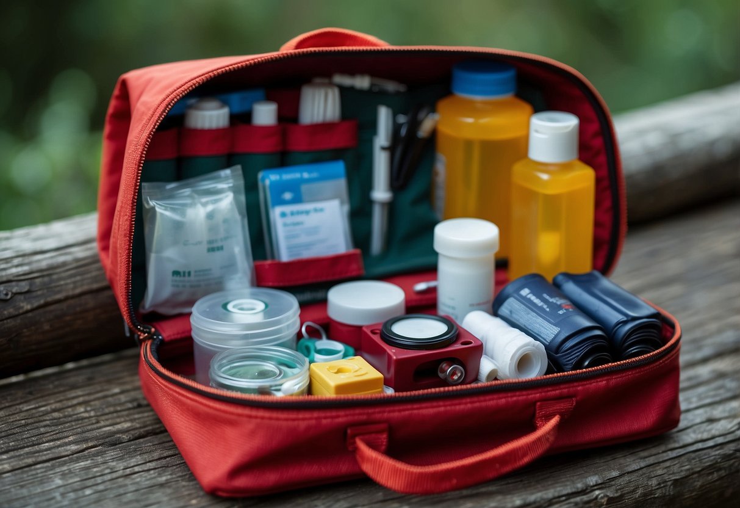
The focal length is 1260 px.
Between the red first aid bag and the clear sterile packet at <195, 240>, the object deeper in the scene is the clear sterile packet.
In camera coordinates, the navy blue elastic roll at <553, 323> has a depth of 0.577 metres.
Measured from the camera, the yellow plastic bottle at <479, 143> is 0.665 metres away.
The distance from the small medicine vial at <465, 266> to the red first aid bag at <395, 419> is 0.118 metres.
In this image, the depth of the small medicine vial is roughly 0.622 metres.
